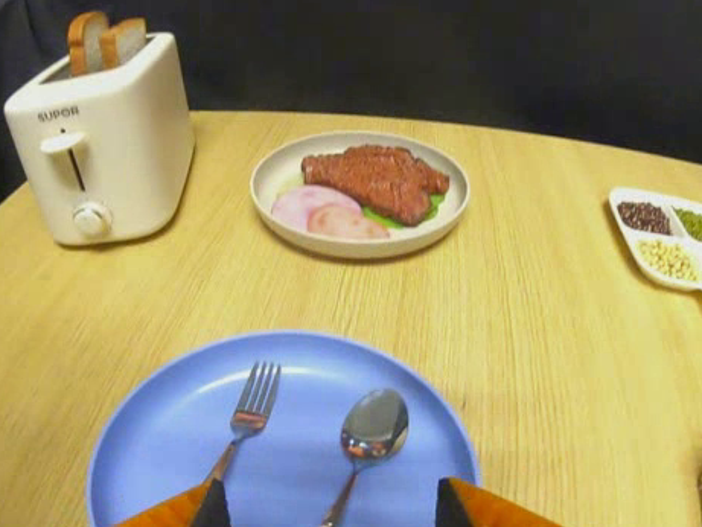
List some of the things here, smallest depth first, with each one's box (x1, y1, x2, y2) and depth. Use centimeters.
silver fork: [209, 363, 280, 480], 27.3 cm
white toaster: [3, 32, 195, 245], 34.0 cm
bread slice: [67, 11, 110, 76], 34.3 cm
bread slice: [99, 18, 148, 69], 34.5 cm
cooked meat: [302, 146, 448, 225], 42.9 cm
white bowl: [250, 131, 471, 259], 47.5 cm

